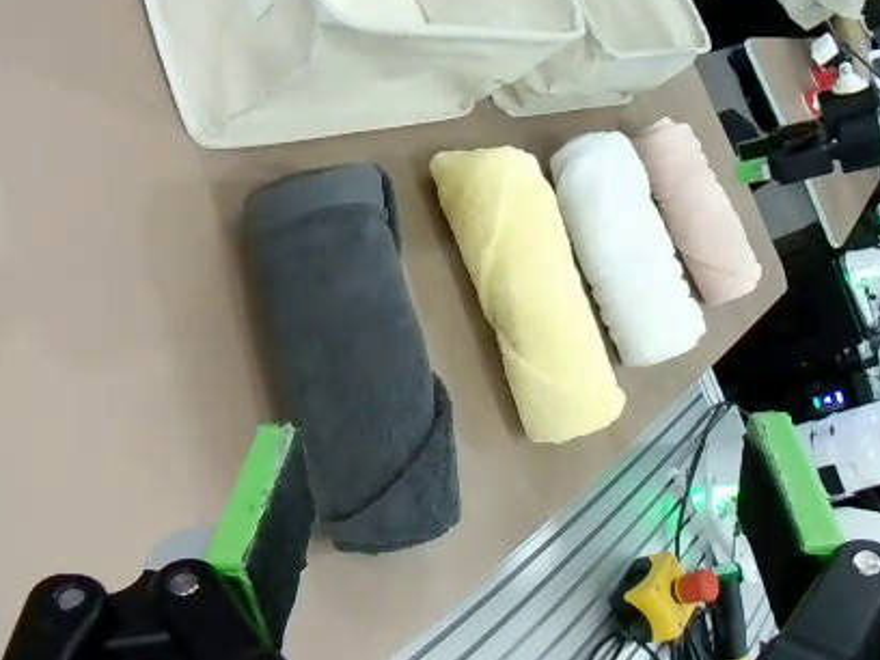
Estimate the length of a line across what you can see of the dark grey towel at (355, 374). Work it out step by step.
Real span ≈ 19.9 cm
Edges: (301, 176), (402, 546)
Apparent span = sqrt((402 - 301)^2 + (546 - 176)^2) = 384 px
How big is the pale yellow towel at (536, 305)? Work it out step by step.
Real span ≈ 21.1 cm
Edges: (480, 152), (585, 435)
Apparent span = sqrt((585 - 480)^2 + (435 - 152)^2) = 302 px
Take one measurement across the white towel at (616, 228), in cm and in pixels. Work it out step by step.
Real span ≈ 20.8 cm
Edges: (580, 136), (668, 359)
Apparent span = sqrt((668 - 580)^2 + (359 - 136)^2) = 240 px
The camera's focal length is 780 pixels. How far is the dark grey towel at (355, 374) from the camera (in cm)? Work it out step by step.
Depth = focal length * real span / apparent span = 780 * 19.9 / 384 = 40.4 cm
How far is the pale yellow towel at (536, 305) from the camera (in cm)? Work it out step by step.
Depth = focal length * real span / apparent span = 780 * 21.1 / 302 = 54.5 cm
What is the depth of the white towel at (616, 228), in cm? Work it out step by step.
Depth = focal length * real span / apparent span = 780 * 20.8 / 240 = 67.6 cm
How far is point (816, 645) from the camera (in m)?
0.082
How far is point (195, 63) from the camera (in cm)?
42.5
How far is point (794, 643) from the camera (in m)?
0.083
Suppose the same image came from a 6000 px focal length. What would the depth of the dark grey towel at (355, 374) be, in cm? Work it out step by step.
Depth = focal length * real span / apparent span = 6000 * 19.9 / 384 = 310.9 cm
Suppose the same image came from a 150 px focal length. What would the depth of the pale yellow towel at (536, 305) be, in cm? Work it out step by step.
Depth = focal length * real span / apparent span = 150 * 21.1 / 302 = 10.5 cm
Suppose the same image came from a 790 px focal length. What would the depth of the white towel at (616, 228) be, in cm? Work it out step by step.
Depth = focal length * real span / apparent span = 790 * 20.8 / 240 = 68.5 cm
